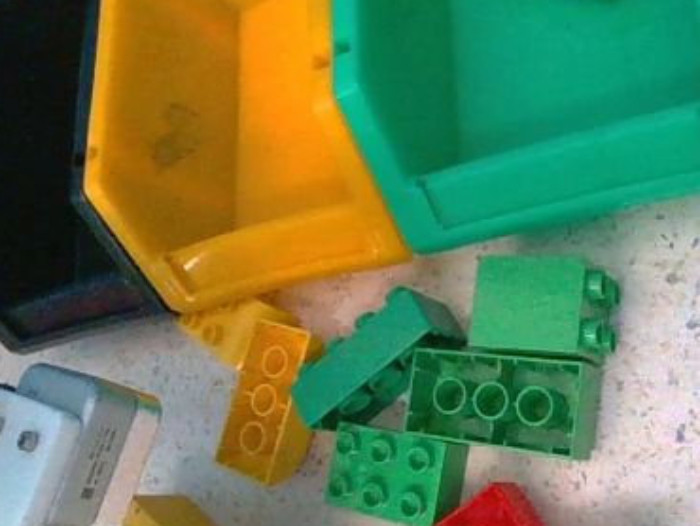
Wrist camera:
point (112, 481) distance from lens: 207 millimeters
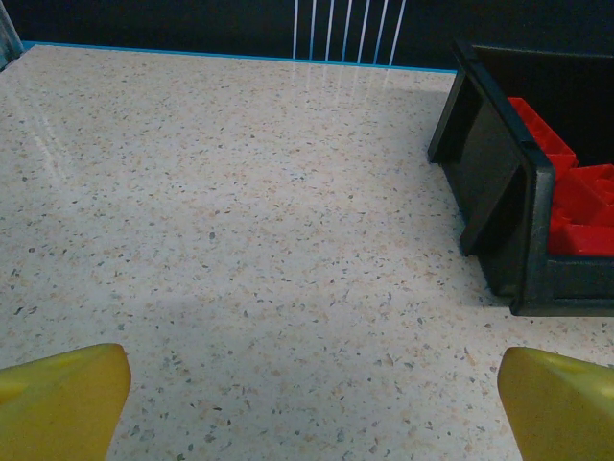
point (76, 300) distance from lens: 188 millimeters
